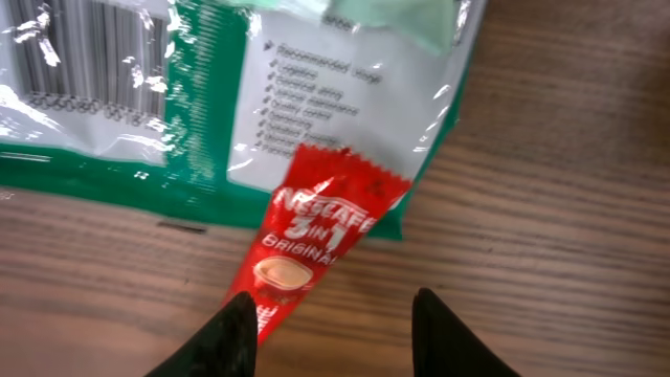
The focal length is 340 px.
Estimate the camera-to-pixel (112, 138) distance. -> About 4.0 inches.
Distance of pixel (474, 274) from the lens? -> About 6.0 inches.
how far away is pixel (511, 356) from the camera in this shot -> About 7.3 inches.
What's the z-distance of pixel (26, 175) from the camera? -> About 4.3 inches.
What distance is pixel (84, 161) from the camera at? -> About 4.1 inches.
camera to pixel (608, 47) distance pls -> About 4.1 inches.
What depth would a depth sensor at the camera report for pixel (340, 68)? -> About 3.7 inches.
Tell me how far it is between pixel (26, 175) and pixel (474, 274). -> About 6.8 inches.
